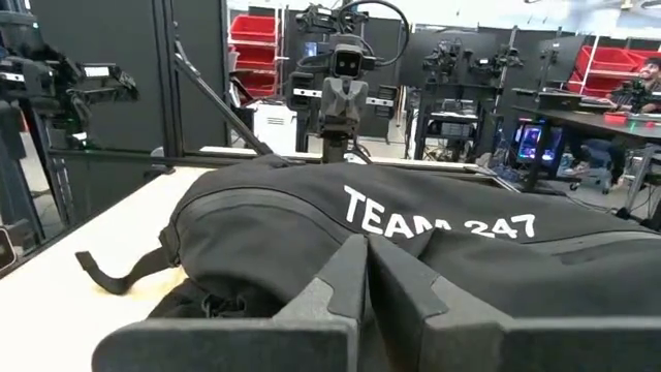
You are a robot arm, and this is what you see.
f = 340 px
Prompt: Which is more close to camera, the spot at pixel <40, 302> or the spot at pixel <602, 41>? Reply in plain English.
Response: Closer: the spot at pixel <40, 302>

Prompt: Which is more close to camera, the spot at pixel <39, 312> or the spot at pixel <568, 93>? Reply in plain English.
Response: Closer: the spot at pixel <39, 312>

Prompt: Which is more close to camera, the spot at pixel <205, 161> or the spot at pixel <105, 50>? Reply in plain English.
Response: Closer: the spot at pixel <205, 161>

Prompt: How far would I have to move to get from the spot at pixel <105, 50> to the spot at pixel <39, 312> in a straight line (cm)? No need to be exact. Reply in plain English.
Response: 119cm

